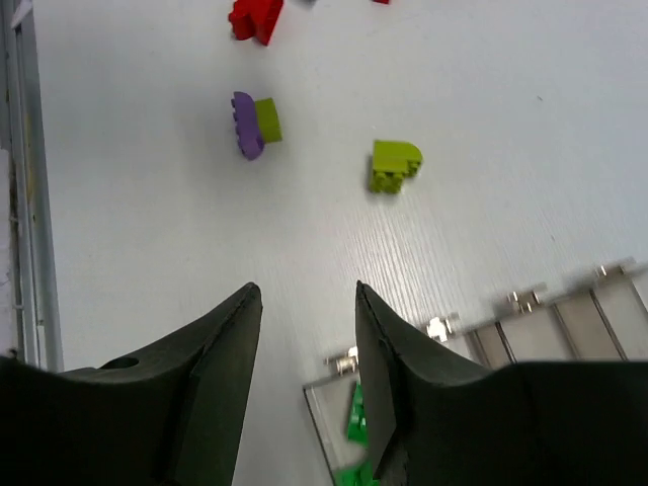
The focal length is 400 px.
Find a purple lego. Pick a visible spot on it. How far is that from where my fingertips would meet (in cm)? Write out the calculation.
Where the fingertips would meet: pixel (307, 293), depth ≈ 14.9 cm
Purple lego: pixel (250, 141), depth ≈ 38.8 cm
Ahead = object depth - fingertip depth = 38.8 - 14.9 = 23.9 cm
Right of the fingertips ≈ -6.6 cm
Down from the fingertips ≈ -12.2 cm
Distance = √(ahead² + right² + down²) = √(23.9² + (-6.6)² + (-12.2)²) = 27.6 cm
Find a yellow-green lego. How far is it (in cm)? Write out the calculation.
Location: (397, 159)
Edges: (394, 192), (398, 142)
Span in pixels = √((398 - 394)² + (192 - 142)²) = 50 px
Actual span ≈ 4.8 cm
Distance from the camera = focal length · actual span / span in pixels = 400 · 4.8 / 50 = 38.4 cm
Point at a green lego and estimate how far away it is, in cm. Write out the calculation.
Location: (266, 110)
Edges: (263, 99), (272, 141)
Span in pixels = √((272 - 263)² + (141 - 99)²) = 43 px
Actual span ≈ 4.2 cm
Distance from the camera = focal length · actual span / span in pixels = 400 · 4.2 / 43 = 39.1 cm
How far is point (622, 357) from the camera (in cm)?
35.0
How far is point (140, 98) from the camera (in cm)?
44.1
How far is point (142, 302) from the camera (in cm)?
38.4
